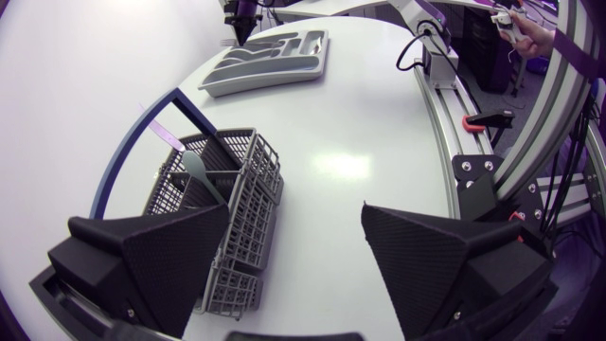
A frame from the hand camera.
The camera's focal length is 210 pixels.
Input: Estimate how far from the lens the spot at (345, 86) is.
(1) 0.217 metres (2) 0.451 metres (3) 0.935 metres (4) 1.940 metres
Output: 2
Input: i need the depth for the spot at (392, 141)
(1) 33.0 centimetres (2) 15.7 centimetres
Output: 1
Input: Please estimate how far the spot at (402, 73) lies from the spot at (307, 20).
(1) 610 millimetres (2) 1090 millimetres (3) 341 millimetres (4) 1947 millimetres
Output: 1
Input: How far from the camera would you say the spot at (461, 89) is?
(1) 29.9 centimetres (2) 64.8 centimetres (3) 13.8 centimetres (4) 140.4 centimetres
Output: 1
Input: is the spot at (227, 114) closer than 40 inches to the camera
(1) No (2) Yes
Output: 2
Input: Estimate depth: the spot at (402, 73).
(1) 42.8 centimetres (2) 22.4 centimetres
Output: 1
